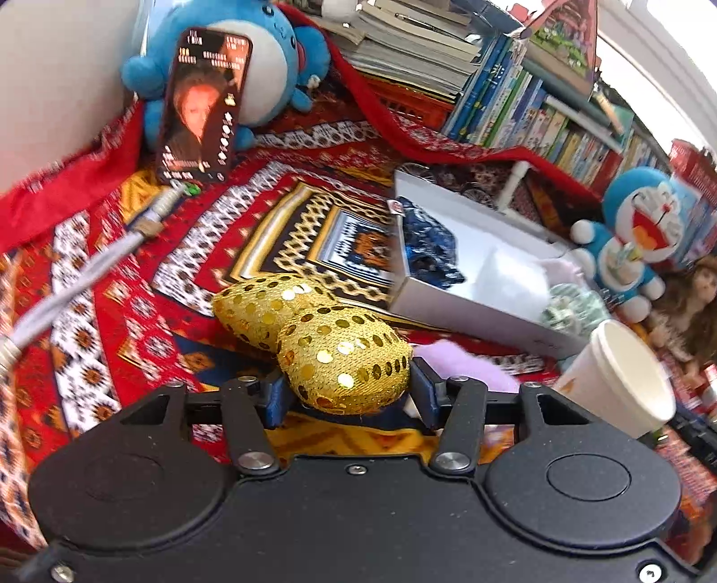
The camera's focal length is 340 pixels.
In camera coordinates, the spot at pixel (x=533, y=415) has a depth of 0.075 m.
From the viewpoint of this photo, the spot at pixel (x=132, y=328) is 0.160 m away.
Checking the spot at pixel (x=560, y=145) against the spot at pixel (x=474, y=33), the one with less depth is the spot at pixel (x=474, y=33).
